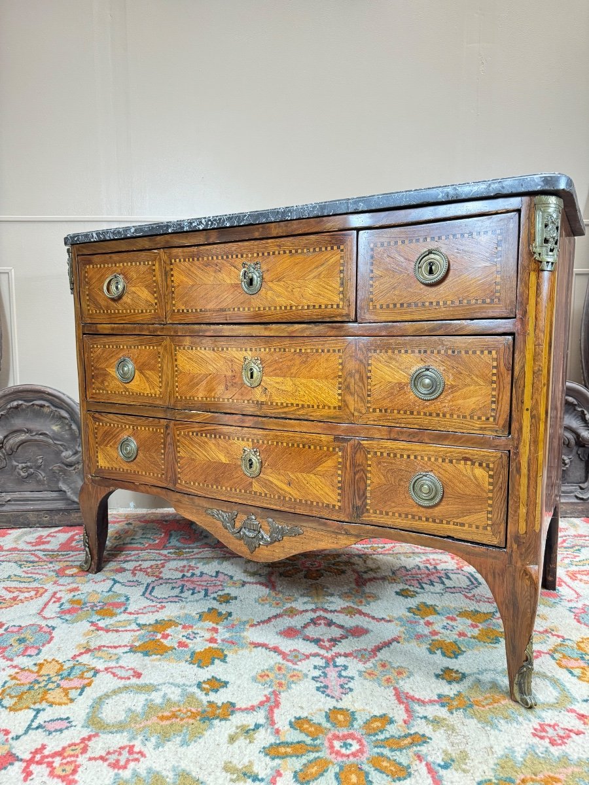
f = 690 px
Am I right that the carved shell ornament seen at (254, 529) is closer to the camera than the commode front leg seen at (517, 624), or not? (Y/N)
N
how far away is the middle drawer seen at (313, 379) from the camera in this shot
I'd estimate 1.51m.
What is the distance between the marble slab edge seen at (358, 204) and the commode front leg seen at (517, 624), measured point to point?
They're about 0.89m apart.
What's the range from the camera to the spot at pixel (440, 652)?
1.52m or so.
Are the camera and the marble slab edge seen at (358, 204) separated by more than 0.7m? (Y/N)
Y
What is the distance between the carved shell ornament seen at (254, 529) and the middle drawer seen at (313, 379), measured point to point?
0.39m or so.
